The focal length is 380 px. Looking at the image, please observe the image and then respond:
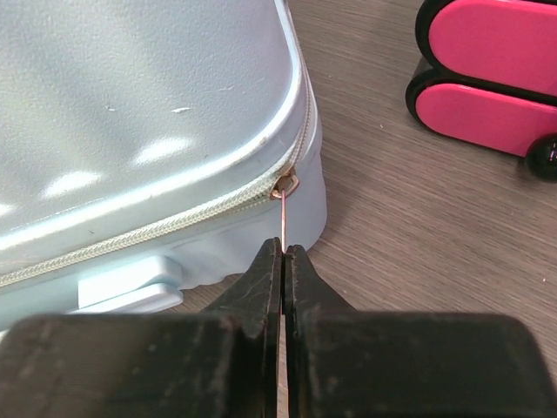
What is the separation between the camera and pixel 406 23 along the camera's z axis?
1.088 ft

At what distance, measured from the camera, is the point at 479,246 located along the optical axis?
241 mm

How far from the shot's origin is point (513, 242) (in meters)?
0.24

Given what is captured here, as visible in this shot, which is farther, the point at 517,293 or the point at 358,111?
the point at 358,111

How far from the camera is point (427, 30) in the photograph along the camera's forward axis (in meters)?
0.21

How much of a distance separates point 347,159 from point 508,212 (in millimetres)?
117

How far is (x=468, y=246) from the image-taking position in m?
0.24

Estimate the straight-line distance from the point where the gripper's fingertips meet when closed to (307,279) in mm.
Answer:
47

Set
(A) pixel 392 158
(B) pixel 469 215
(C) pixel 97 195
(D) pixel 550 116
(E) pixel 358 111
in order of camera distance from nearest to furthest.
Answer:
(C) pixel 97 195 → (D) pixel 550 116 → (B) pixel 469 215 → (A) pixel 392 158 → (E) pixel 358 111

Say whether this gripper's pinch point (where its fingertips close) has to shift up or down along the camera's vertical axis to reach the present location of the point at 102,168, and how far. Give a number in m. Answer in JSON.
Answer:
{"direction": "up", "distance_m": 0.031}

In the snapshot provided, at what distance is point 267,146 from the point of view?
0.13 meters

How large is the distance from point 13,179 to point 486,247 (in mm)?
254

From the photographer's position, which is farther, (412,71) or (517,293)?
(412,71)

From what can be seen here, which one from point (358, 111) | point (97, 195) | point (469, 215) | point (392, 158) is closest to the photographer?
point (97, 195)

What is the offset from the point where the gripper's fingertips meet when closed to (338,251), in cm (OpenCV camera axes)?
(4.0, 1.2, 10.9)

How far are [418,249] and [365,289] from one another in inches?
1.77

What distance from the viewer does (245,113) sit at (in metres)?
0.12

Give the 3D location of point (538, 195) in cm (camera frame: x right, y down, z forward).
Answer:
(17.6, -0.9, 24.6)

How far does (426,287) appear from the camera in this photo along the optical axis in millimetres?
237

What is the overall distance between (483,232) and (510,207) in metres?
0.03

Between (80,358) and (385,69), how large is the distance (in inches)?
12.97

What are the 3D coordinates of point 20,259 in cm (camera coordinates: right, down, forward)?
(-10.6, 2.1, 15.7)

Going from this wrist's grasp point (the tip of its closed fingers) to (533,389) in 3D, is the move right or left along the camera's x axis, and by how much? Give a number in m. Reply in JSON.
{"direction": "right", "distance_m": 0.019}

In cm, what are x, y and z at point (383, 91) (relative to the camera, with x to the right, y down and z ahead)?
(8.7, -9.7, 30.7)

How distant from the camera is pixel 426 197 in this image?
26.2 cm

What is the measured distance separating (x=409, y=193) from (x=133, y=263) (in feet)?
0.61

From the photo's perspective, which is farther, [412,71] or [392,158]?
[412,71]
